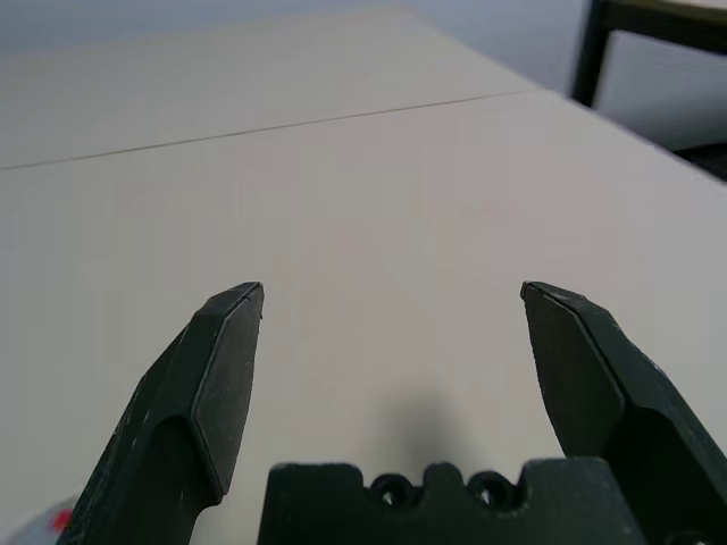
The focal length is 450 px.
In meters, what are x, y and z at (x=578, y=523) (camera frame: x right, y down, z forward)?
(0.027, 0.031, 0.054)

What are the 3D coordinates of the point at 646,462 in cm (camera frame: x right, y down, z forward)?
(5.1, 3.3, 7.7)

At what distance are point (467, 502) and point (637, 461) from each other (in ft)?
0.136

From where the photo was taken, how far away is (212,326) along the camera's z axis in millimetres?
99

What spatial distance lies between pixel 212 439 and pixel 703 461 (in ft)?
0.273

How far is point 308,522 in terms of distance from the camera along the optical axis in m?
0.056

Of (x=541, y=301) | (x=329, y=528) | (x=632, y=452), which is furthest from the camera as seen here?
(x=541, y=301)

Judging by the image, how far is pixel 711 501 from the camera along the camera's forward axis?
2.48 inches

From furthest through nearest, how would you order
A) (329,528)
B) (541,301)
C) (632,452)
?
(541,301) → (632,452) → (329,528)

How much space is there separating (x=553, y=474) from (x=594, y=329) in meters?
0.042

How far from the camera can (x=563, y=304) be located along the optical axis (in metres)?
0.103

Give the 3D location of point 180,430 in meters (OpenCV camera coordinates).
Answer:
(-0.032, 0.029, 0.081)

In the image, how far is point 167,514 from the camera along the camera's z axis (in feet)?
0.251

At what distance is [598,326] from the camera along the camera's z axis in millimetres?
93

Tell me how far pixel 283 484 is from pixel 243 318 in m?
0.057

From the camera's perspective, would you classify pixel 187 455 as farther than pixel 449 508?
Yes

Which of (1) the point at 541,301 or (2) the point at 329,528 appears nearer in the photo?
(2) the point at 329,528

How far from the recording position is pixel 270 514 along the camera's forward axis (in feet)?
0.189

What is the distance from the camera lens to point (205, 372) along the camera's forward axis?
3.43 inches

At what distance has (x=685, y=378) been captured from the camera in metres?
0.179

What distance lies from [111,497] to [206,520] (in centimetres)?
10.3

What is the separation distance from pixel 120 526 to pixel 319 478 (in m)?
0.030
